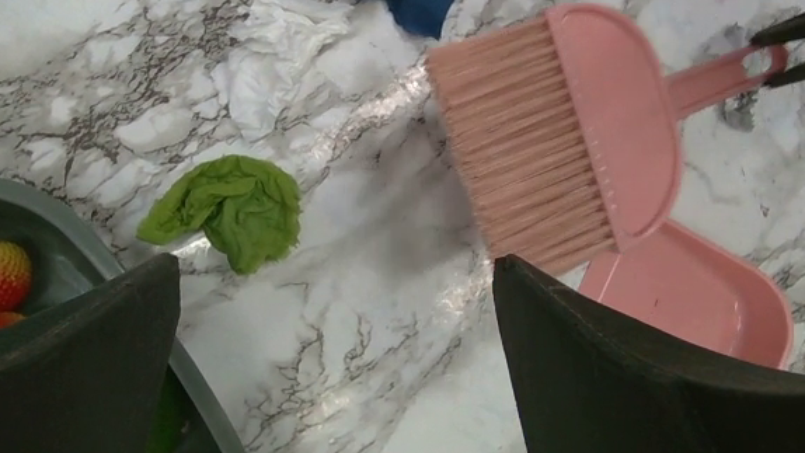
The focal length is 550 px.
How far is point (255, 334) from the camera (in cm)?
29.7
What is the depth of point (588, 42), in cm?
25.5
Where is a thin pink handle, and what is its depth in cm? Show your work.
Location: (700, 87)
Endpoints: (721, 56), (736, 94)
Apparent size = √((736 - 721)² + (94 - 56)²) = 41 px
Real size ≈ 2.1 cm
Distance = focal length × real size / apparent size = 550 × 2.1 / 41 = 28.2 cm
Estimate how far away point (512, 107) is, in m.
0.246
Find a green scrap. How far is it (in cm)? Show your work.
Location: (239, 199)
Endpoints: (170, 189), (298, 232)
Apparent size = √((298 - 170)² + (232 - 189)²) = 135 px
Real size ≈ 6.9 cm
Distance = focal length × real size / apparent size = 550 × 6.9 / 135 = 28.1 cm
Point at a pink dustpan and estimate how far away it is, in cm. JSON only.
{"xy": [675, 284], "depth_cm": 35.2}
